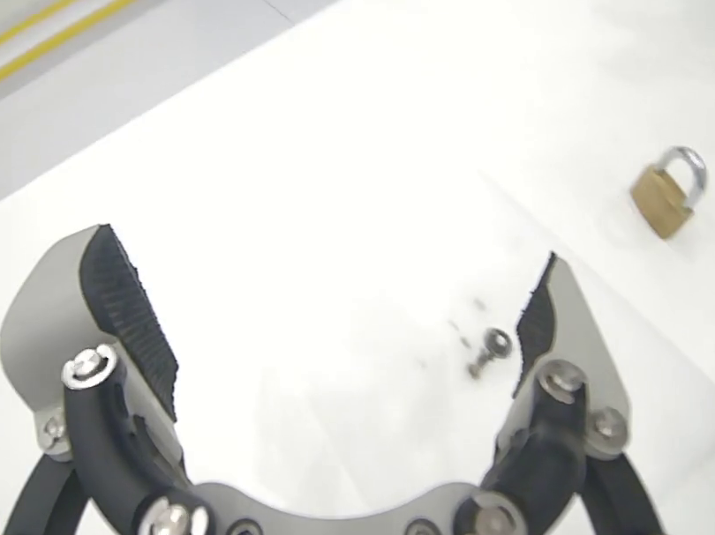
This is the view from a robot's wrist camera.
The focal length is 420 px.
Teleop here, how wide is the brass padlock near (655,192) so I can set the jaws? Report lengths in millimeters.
roughly 39 mm

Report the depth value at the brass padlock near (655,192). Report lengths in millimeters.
roughly 280 mm

